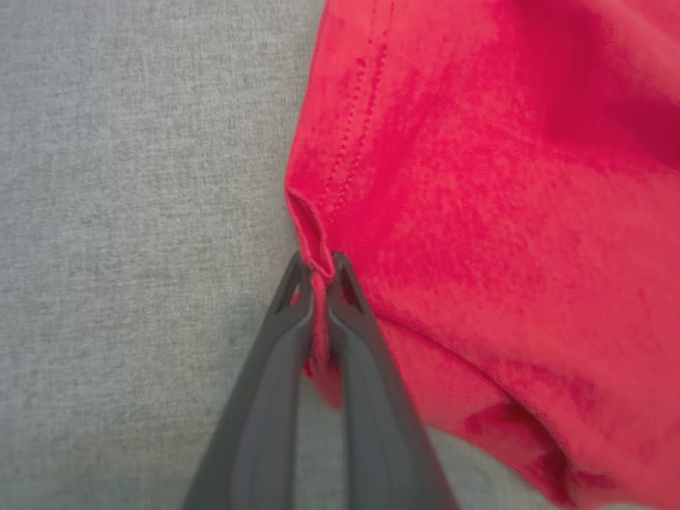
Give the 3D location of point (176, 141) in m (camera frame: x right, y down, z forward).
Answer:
(-0.052, -0.036, 0.105)

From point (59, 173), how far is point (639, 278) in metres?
0.183

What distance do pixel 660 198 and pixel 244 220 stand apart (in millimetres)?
135

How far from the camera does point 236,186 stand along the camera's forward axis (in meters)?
0.104

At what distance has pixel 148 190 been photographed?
0.101 m

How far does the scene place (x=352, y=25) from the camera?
10.4 cm

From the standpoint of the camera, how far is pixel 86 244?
0.316 feet

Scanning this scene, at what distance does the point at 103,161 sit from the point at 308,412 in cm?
9.9

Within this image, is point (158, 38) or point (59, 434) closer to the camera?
point (59, 434)

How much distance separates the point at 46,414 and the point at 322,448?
3.07 inches

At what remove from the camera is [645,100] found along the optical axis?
0.368 feet

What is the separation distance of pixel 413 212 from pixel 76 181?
105mm

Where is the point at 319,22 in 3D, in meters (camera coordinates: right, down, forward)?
(-0.007, -0.082, 0.117)

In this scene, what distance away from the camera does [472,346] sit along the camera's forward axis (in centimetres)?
10.0

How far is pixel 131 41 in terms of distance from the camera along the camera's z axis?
0.363ft

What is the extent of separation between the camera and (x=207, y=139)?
106mm

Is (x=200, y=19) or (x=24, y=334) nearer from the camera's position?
(x=24, y=334)

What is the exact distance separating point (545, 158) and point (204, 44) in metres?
0.121

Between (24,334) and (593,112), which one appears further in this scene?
(593,112)

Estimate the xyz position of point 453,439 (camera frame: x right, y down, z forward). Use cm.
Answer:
(3.2, 5.2, 10.0)

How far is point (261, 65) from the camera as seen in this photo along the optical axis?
113 millimetres
